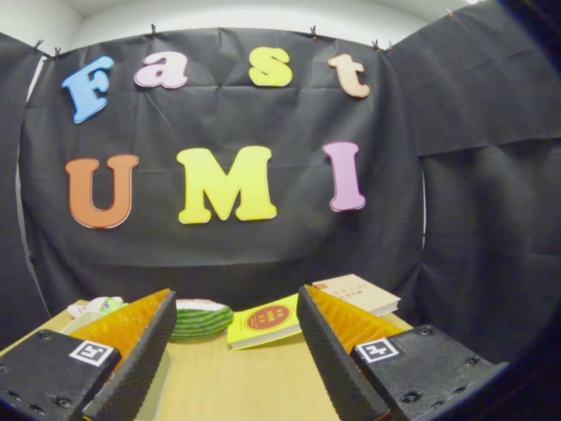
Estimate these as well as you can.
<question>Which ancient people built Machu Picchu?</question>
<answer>The Inca built Machu Picchu.</answer>
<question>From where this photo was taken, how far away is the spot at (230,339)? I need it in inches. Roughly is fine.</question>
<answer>22 inches</answer>
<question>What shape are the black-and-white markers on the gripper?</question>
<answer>The markers are square.</answer>
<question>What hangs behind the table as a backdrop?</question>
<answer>A black cloth hangs behind the table.</answer>
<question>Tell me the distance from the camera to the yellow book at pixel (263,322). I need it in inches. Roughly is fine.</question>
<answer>24 inches</answer>
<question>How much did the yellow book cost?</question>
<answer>I can't tell its price from the photo.</answer>
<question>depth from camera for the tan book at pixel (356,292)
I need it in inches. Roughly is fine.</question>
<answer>26 inches</answer>
